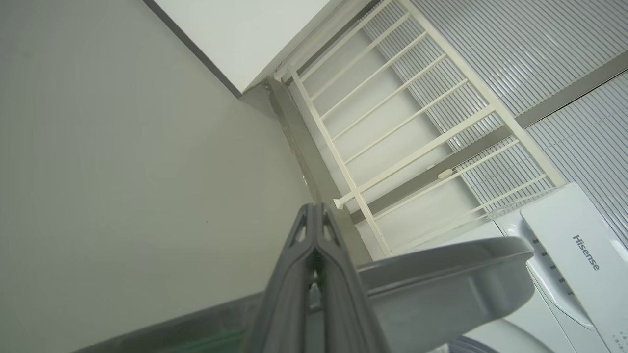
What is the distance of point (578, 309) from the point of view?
1.129 ft

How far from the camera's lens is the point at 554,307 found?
0.36 meters

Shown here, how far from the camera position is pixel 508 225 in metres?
0.43

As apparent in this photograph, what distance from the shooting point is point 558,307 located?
357mm

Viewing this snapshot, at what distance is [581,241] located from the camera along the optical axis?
360 mm
